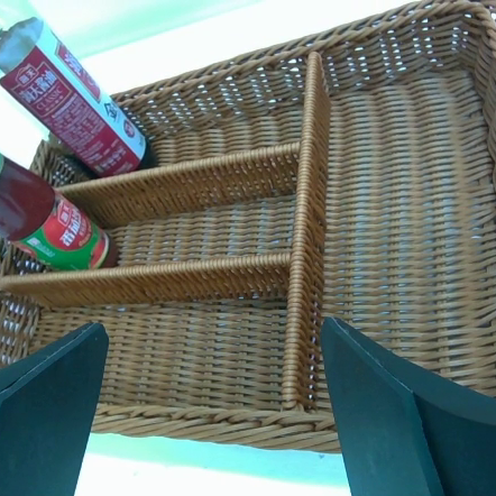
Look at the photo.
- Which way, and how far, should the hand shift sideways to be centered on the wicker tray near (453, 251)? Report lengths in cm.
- 14.4 cm right.
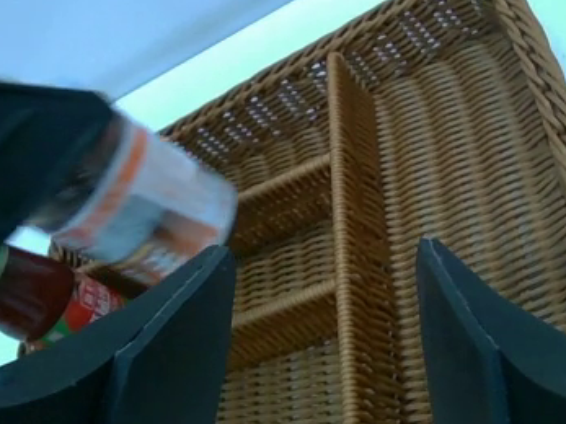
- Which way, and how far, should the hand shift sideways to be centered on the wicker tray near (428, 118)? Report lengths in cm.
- 6.0 cm right.
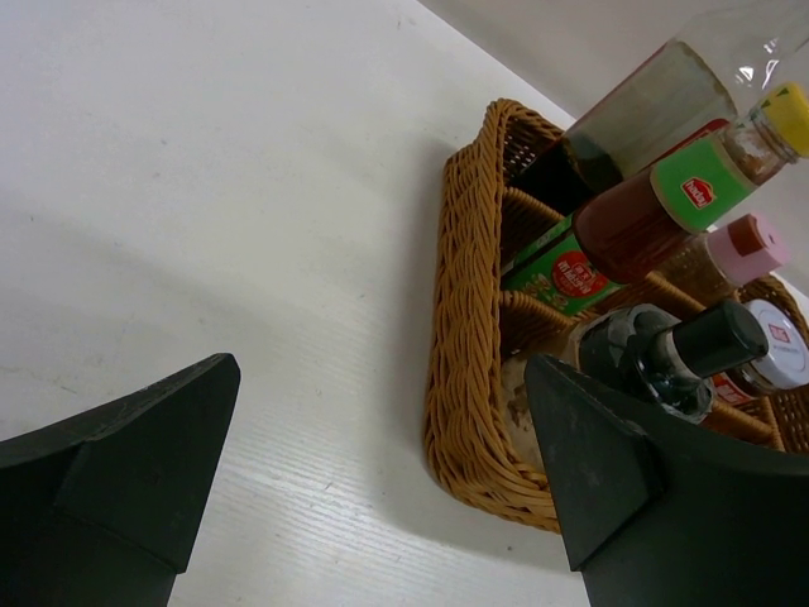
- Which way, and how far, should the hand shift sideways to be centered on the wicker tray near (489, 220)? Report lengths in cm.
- 5.9 cm right.
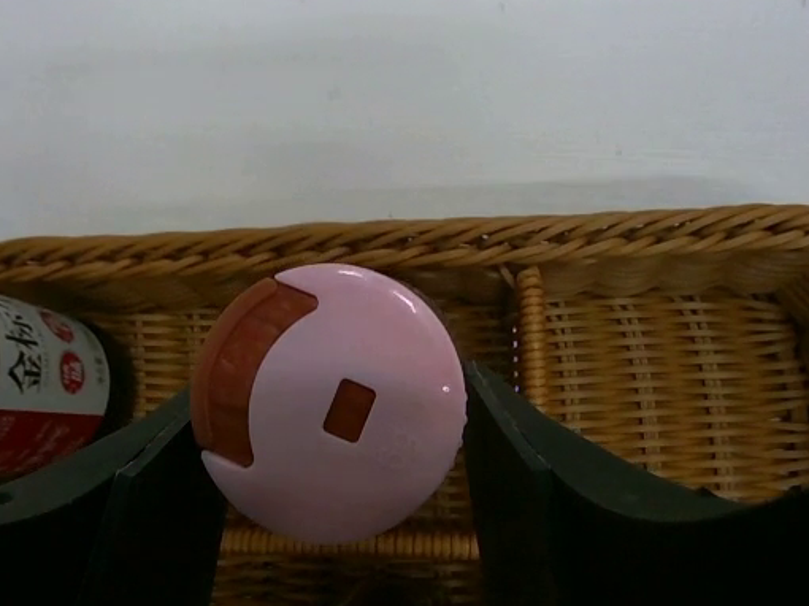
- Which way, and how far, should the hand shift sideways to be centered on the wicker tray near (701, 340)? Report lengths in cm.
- 13.5 cm right.
